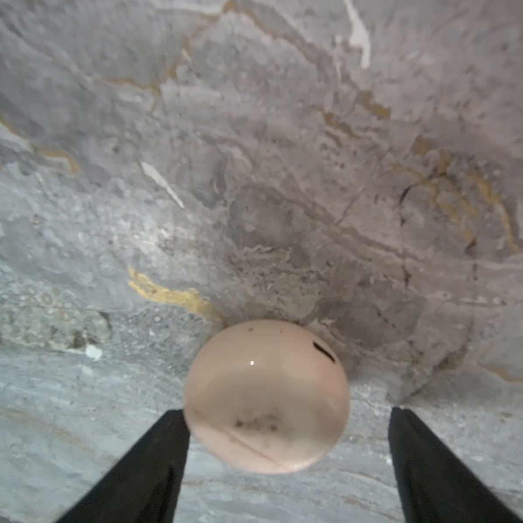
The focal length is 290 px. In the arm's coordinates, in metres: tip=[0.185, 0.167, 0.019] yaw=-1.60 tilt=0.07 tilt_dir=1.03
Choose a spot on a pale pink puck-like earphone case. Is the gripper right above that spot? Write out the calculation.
Pale pink puck-like earphone case: at (267, 394)
Going straight down, the gripper lands at: (293, 424)
Offset right in the picture ≈ -0.007 m
Offset up in the picture ≈ 0.023 m
Picture right, in the arm's axes = (cos(yaw), sin(yaw)) = (cos(-1.60), sin(-1.60)) = (-0.029, -1.000)
Picture up, in the arm's axes = (-sin(yaw), cos(yaw)) = (1.000, -0.029)
Move = offset right * picture right + offset up * picture up = -0.007 * (-0.029, -1.000) + 0.023 * (1.000, -0.029) = (0.023, 0.006) m
New position = tip + move = (0.185, 0.167) + (0.023, 0.006) = (0.208, 0.173) m
Length of the move = sqrt(0.023^2 + 0.006^2) = 0.024 m
Lined up (within 0.02 m)? 0.024 >= 0.02, so no
